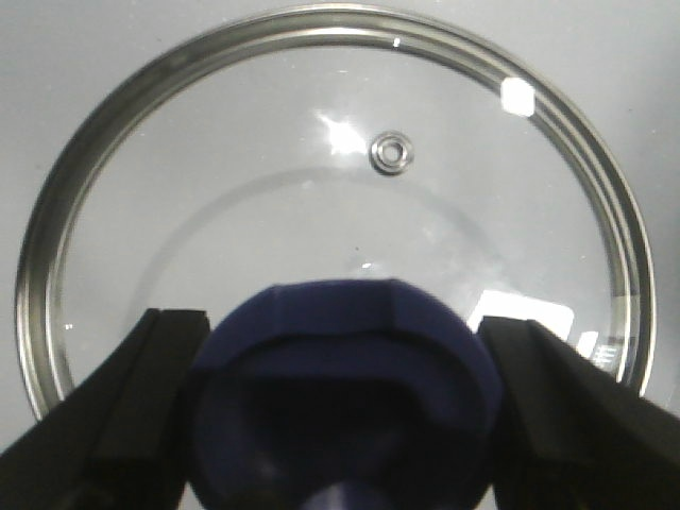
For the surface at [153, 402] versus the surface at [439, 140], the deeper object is the surface at [439, 140].
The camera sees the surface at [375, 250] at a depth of 211 mm.
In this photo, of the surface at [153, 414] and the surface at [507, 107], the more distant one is the surface at [507, 107].
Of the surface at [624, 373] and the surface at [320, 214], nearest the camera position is the surface at [624, 373].
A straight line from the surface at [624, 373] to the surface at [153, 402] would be 157 mm long.
